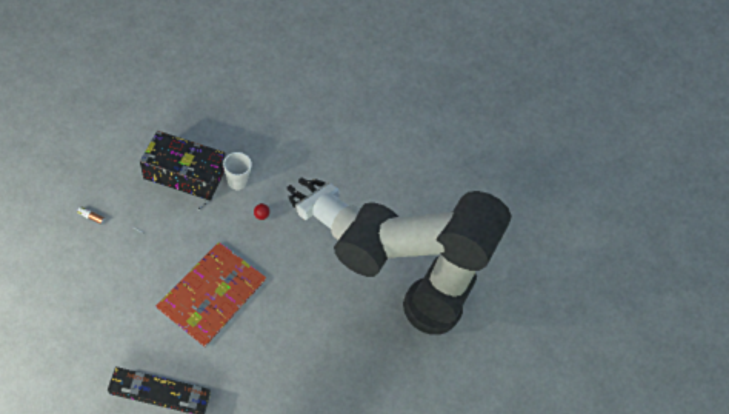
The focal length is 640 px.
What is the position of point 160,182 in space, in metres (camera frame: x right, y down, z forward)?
(-0.495, -0.060, 1.500)

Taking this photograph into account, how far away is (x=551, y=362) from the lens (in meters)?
1.454

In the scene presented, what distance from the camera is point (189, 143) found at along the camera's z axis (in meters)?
1.496

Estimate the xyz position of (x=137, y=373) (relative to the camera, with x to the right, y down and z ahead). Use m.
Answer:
(-0.459, 0.336, 1.233)

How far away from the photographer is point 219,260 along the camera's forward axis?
142.1 cm

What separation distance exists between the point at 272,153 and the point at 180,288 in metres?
0.438

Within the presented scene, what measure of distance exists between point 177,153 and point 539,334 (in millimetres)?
929

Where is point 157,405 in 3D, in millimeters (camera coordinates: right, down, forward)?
(-419, 402, 1238)

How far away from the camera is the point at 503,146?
1755 mm

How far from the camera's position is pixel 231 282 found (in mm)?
1399

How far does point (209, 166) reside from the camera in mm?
1472

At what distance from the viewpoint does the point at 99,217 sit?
4.641ft

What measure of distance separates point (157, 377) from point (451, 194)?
2.754ft

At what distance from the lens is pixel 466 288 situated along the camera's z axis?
135.2cm

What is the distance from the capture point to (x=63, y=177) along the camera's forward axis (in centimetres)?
147.2
